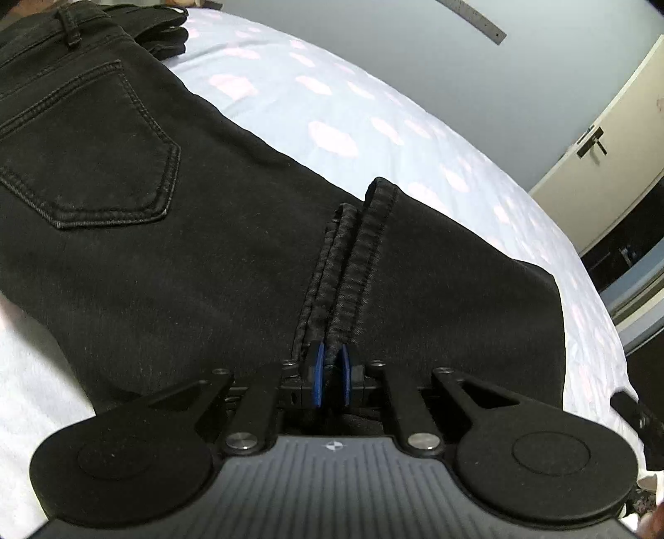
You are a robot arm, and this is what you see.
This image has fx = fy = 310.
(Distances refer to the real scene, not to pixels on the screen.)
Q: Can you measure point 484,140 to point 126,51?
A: 71.6 in
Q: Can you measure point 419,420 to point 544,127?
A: 77.9 in
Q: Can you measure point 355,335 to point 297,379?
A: 2.8 in
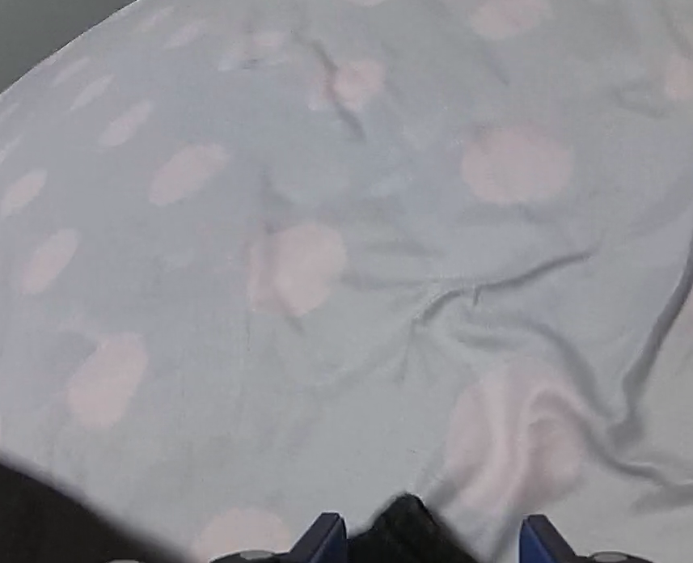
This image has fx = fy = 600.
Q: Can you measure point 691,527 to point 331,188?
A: 11.4 in
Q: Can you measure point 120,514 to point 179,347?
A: 4.2 in
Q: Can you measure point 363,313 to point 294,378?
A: 2.0 in
